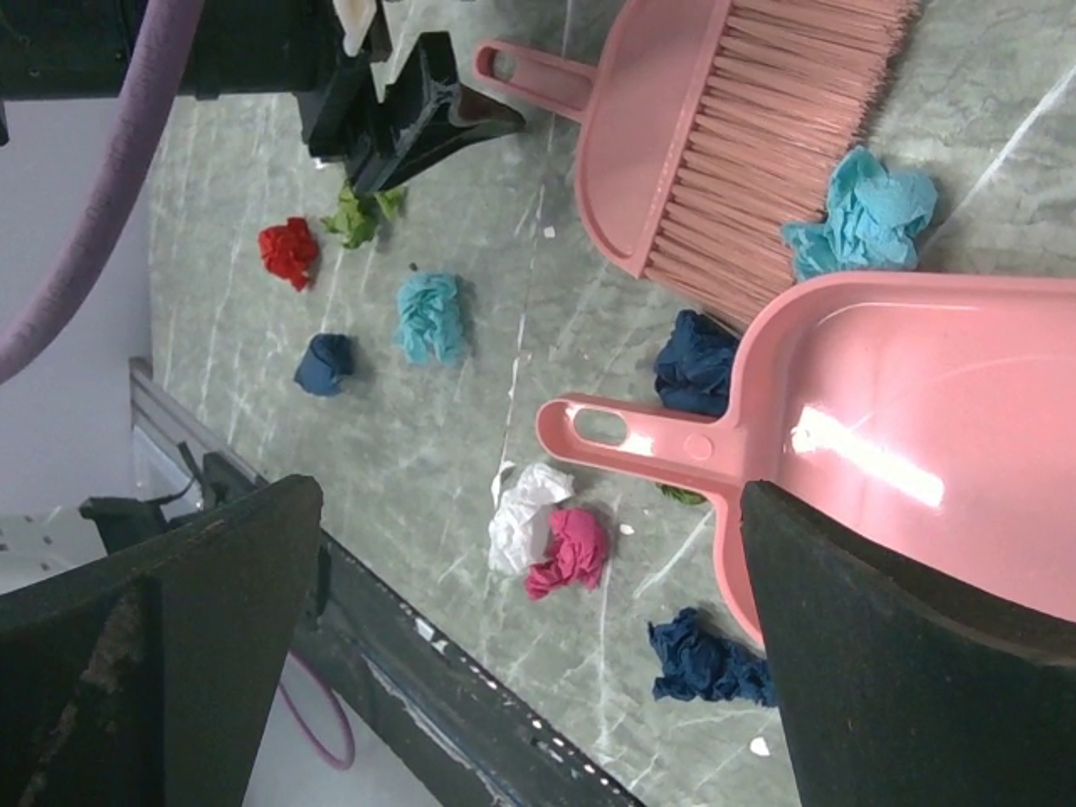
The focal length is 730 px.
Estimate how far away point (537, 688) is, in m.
0.399
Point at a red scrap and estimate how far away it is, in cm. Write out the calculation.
Pixel: (286, 239)
Edge pixels: (276, 226), (306, 286)
Apparent size = √((306 − 276)² + (286 − 226)²) = 67 px
Real size ≈ 4.3 cm
Distance = focal length × real size ÷ apparent size = 730 × 4.3 ÷ 67 = 46.9 cm
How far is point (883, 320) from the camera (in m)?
0.246
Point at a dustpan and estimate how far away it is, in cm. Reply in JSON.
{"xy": [969, 407], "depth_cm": 23.2}
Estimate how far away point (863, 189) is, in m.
0.224
